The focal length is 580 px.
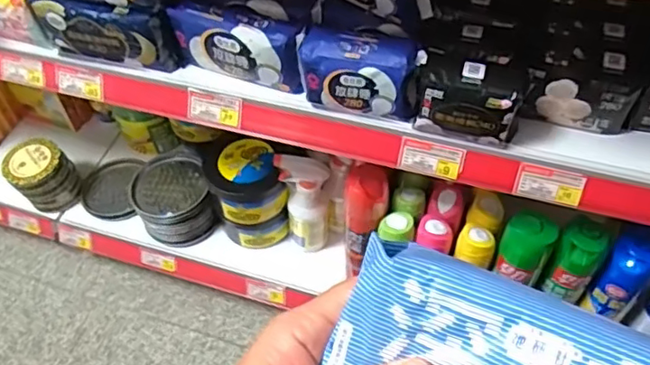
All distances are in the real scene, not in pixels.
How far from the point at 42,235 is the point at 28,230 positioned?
3.2 centimetres

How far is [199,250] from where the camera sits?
1056 millimetres

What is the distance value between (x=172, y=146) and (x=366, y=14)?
0.634 metres

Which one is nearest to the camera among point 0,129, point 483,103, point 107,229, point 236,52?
point 483,103

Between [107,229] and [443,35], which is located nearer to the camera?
[443,35]

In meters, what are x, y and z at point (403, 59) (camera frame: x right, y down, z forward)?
(0.083, -0.129, 0.611)

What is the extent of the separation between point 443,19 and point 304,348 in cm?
53.2

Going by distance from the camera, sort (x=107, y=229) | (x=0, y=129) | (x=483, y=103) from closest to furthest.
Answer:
(x=483, y=103)
(x=107, y=229)
(x=0, y=129)

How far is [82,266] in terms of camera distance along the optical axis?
1165 millimetres

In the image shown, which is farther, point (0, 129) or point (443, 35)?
point (0, 129)

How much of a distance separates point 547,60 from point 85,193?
2.859ft

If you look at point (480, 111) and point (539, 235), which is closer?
point (480, 111)

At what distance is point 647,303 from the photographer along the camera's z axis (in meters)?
0.782

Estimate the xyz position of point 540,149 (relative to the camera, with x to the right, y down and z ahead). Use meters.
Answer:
(0.241, -0.037, 0.653)

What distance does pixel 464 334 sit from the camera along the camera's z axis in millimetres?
204

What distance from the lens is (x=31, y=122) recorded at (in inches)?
48.96

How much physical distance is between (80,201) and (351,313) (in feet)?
3.321

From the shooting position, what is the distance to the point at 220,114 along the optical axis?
0.728 meters

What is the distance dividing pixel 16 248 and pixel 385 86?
0.914 m

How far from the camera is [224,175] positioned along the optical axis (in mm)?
927

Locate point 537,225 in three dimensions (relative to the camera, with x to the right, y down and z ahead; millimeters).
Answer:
(269, 54, 739)

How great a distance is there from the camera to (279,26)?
66.1 cm

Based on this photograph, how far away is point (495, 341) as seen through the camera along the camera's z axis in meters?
0.199
